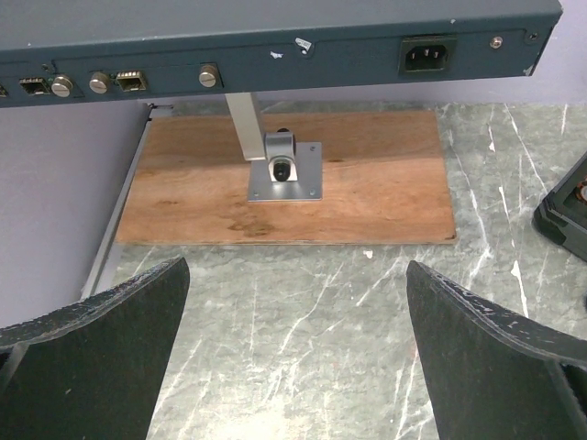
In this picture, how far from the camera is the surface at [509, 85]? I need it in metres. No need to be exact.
Looks like 0.58 m.
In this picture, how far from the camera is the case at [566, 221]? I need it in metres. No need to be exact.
Looks like 0.44 m.
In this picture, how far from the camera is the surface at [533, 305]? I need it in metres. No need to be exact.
Looks like 0.44 m.
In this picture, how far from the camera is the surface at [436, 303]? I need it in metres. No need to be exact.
Looks like 0.11 m.
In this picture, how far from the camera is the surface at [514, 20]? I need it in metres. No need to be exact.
Looks like 0.21 m.
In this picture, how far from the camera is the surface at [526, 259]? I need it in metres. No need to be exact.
Looks like 0.47 m.
